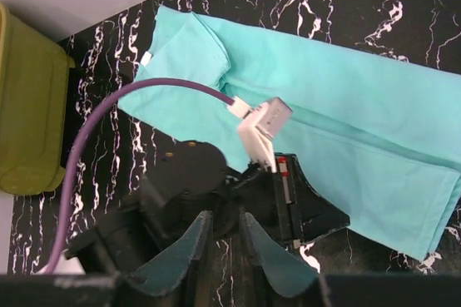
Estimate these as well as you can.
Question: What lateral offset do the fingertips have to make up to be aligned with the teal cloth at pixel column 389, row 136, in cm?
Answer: right: 20.5

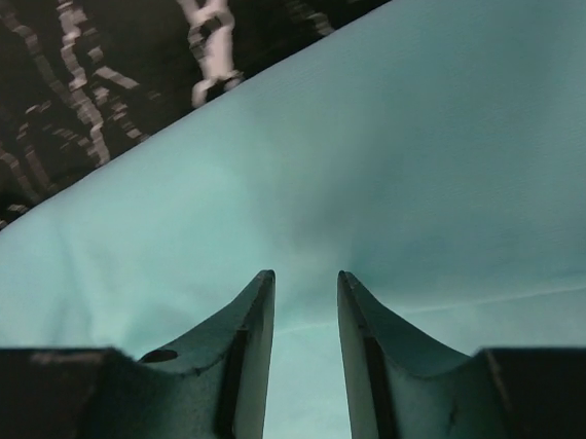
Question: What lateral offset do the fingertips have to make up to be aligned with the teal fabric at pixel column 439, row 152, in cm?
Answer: right: 4.5

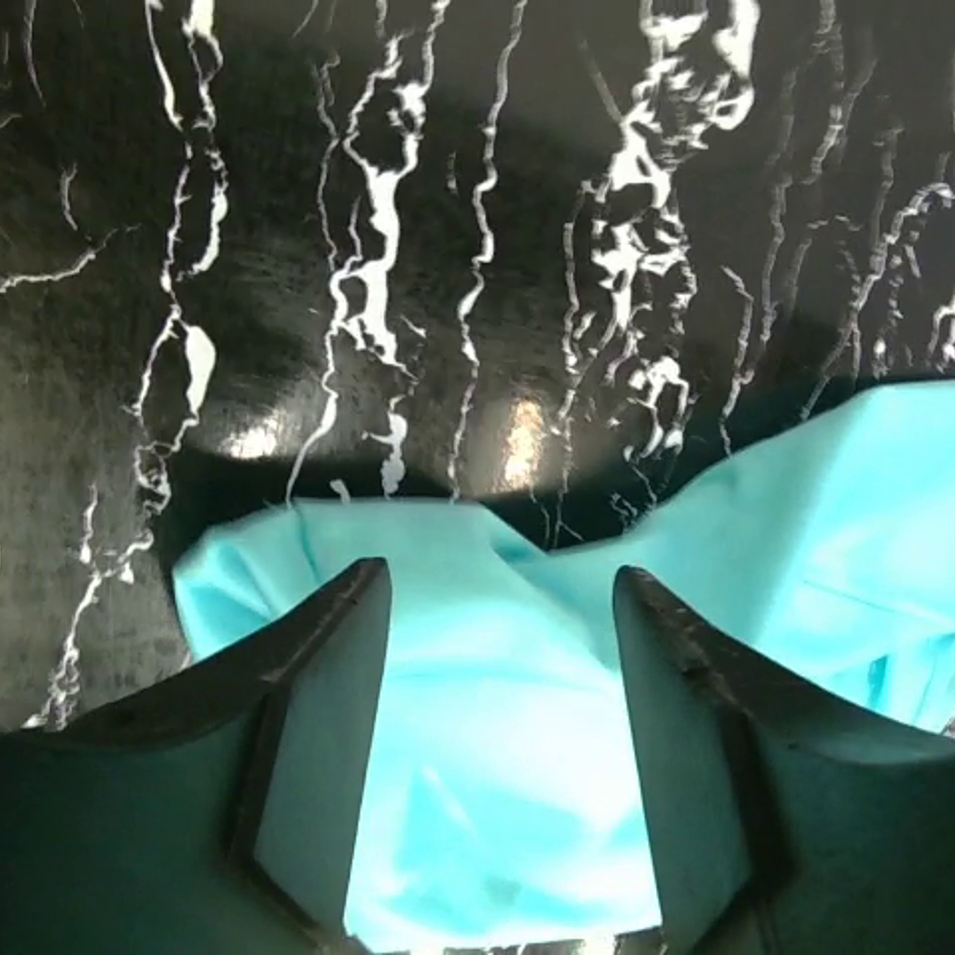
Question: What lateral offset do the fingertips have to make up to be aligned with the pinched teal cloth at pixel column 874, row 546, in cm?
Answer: right: 17.9

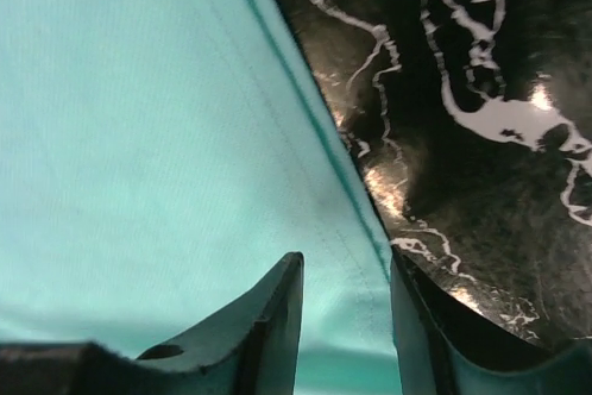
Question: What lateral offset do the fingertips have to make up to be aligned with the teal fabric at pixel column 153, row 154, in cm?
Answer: left: 6.7

